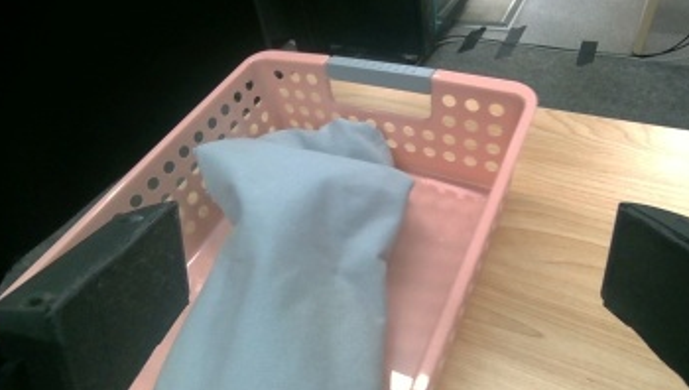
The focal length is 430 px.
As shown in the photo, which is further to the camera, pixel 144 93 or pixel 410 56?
pixel 410 56

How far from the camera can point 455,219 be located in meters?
0.29

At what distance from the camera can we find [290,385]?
19.3cm

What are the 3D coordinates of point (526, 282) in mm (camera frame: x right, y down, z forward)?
(109, 53, 253)

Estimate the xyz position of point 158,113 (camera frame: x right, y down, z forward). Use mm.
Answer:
(-494, -218, 1147)

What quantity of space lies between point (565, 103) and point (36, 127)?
1.38 meters

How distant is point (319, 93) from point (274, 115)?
5.4 cm

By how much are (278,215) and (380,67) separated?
128mm

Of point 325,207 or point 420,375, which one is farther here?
point 325,207

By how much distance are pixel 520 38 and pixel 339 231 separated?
155.7 cm

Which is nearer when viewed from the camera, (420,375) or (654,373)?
(420,375)

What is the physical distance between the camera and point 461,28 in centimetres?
164.8

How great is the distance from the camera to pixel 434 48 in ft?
5.11

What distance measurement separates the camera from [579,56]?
4.552 ft

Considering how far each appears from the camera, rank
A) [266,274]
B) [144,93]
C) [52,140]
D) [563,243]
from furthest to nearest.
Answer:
[144,93]
[52,140]
[563,243]
[266,274]

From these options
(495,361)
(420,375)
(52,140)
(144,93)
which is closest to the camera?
(420,375)

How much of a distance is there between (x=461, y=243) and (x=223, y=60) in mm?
1113

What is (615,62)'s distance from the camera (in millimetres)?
1329

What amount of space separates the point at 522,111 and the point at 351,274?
0.439 feet

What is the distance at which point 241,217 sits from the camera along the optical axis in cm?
22.2

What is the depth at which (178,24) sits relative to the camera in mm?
1077

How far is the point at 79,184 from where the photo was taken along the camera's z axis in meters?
1.07

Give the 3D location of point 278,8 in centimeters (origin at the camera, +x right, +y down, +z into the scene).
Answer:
(-20.3, -57.5, 131.5)
